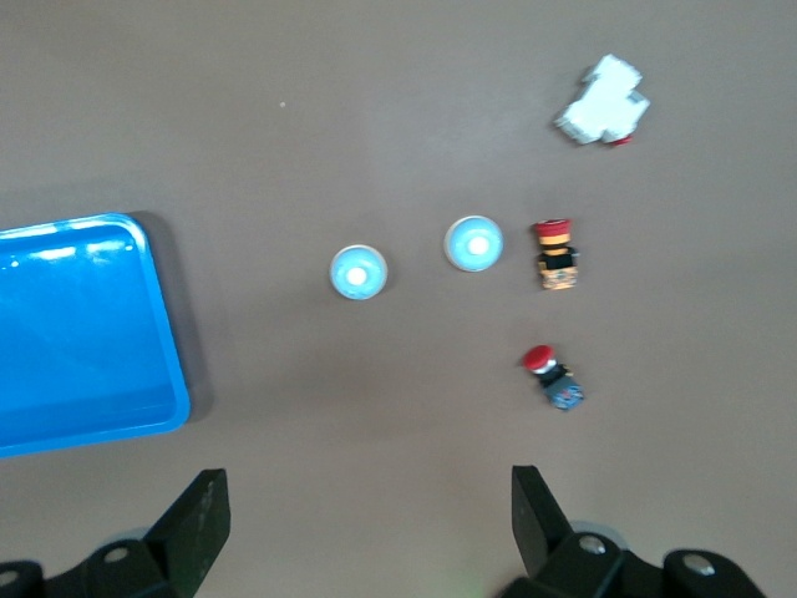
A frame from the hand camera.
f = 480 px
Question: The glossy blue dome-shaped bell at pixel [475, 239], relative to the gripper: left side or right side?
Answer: Going by the photo, right.

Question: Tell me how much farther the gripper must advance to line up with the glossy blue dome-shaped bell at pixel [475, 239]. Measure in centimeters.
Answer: Something like 37.5 centimeters.

